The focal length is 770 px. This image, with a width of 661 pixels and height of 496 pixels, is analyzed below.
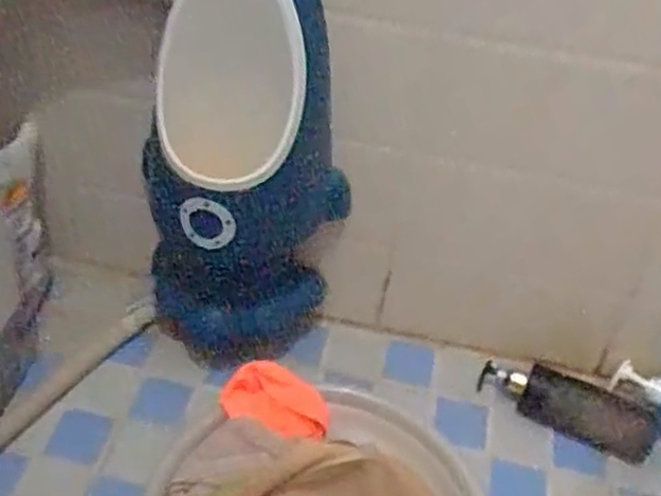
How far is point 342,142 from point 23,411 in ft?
1.785

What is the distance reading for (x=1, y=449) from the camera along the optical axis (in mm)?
940

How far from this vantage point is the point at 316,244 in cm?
107.2

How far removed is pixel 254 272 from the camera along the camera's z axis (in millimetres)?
1101

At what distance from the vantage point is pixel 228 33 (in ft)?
3.105

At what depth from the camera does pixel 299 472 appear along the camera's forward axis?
2.357 feet

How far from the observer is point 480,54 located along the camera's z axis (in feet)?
2.805

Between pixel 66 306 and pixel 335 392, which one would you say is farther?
pixel 66 306

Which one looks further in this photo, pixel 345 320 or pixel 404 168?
pixel 345 320

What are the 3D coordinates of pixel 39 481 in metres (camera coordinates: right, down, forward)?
(-0.350, 0.281, 0.907)

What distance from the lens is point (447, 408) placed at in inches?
41.27

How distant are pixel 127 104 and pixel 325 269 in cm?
35.3

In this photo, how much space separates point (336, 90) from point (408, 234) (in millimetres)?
235

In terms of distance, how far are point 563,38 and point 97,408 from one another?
2.456 ft

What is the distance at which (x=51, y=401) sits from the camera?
1.025 meters

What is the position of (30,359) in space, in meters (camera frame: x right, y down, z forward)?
(-0.407, 0.150, 1.019)

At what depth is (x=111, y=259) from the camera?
3.669ft

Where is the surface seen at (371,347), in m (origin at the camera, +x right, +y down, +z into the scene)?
(0.058, 0.141, 1.094)

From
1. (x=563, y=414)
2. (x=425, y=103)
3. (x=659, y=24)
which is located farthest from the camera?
(x=563, y=414)

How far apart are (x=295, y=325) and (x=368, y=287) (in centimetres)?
12.4

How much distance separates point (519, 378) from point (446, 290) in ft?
0.503

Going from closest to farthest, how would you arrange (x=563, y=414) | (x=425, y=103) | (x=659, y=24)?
1. (x=659, y=24)
2. (x=425, y=103)
3. (x=563, y=414)
